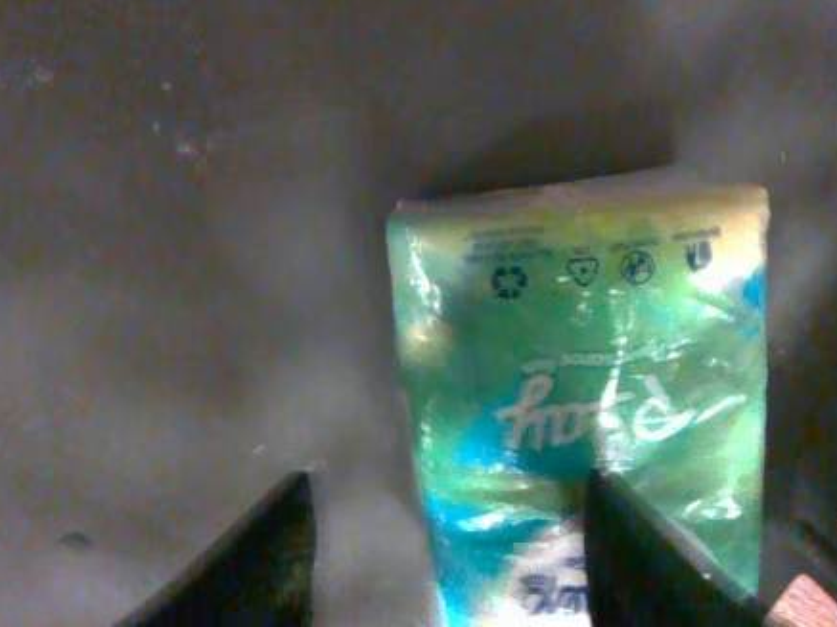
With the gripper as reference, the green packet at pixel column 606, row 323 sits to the right.
